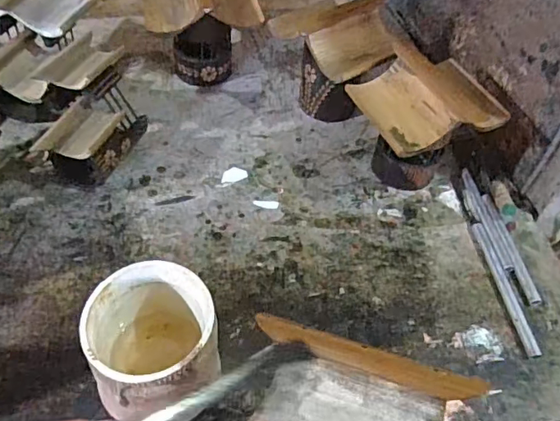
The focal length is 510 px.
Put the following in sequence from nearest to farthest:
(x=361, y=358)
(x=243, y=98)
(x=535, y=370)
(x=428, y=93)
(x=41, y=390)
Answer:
(x=361, y=358), (x=41, y=390), (x=535, y=370), (x=428, y=93), (x=243, y=98)

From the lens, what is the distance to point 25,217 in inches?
22.27

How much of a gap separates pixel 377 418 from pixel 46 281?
1.230 ft

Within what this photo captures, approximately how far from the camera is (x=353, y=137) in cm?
68.9

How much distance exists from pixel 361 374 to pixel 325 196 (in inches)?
13.38

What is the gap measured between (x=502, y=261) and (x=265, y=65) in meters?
0.434

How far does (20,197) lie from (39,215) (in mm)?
39

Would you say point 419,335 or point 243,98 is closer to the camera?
point 419,335

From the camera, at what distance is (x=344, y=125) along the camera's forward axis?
0.710 metres

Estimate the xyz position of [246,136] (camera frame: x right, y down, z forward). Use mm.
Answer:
(-44, -97, 676)

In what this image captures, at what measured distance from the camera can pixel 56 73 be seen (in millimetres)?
546

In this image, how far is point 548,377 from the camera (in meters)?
0.493

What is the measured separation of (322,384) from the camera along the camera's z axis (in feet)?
0.978

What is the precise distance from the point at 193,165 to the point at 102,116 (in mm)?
122

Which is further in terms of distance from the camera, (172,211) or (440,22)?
(440,22)

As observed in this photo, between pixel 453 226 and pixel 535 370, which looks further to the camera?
pixel 453 226

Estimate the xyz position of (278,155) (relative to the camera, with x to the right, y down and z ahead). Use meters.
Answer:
(-0.002, -0.071, 0.661)

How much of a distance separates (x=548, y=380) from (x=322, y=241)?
25.9 cm

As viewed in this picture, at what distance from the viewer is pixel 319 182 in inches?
24.88

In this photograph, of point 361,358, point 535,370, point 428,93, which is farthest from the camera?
point 428,93

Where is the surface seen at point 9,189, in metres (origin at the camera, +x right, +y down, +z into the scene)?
(-0.313, -0.025, 0.592)

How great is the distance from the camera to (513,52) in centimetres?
62.4

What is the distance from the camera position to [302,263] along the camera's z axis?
55.7cm
